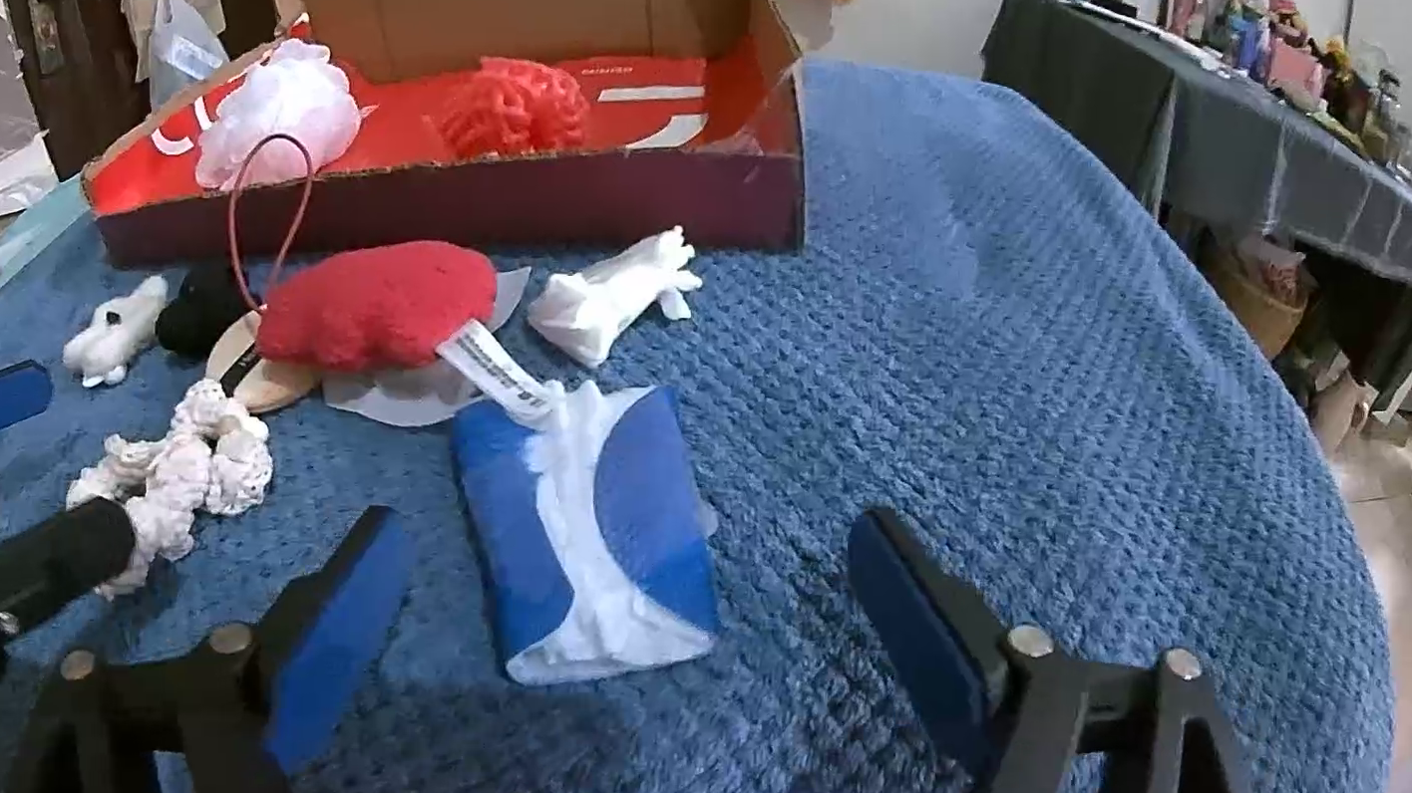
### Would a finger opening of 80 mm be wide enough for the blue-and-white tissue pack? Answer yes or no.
yes

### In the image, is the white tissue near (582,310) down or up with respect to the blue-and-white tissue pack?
up

